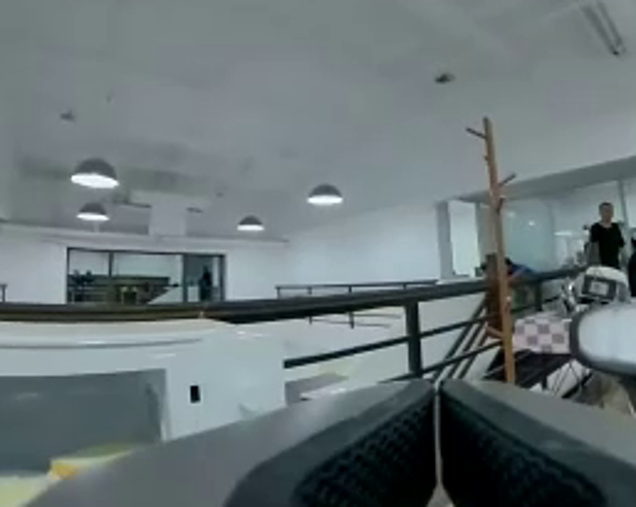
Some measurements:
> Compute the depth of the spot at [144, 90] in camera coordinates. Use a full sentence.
In camera coordinates, the spot at [144, 90] has a depth of 4.47 meters.
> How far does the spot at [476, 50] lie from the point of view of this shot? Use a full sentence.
The camera depth at the spot at [476, 50] is 3.56 meters.
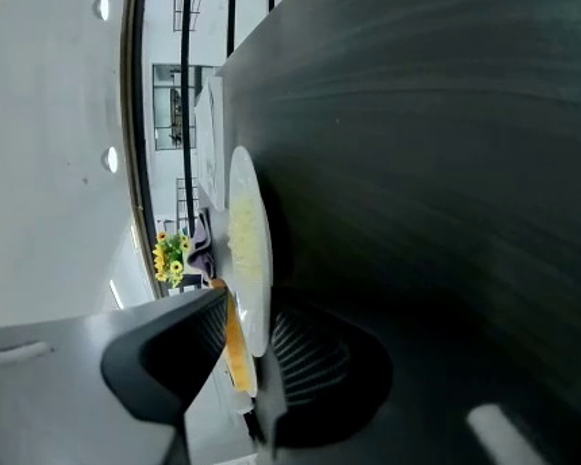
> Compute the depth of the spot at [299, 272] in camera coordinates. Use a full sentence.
In camera coordinates, the spot at [299, 272] has a depth of 0.12 meters.
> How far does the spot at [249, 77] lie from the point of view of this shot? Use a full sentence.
The camera depth at the spot at [249, 77] is 0.13 meters.
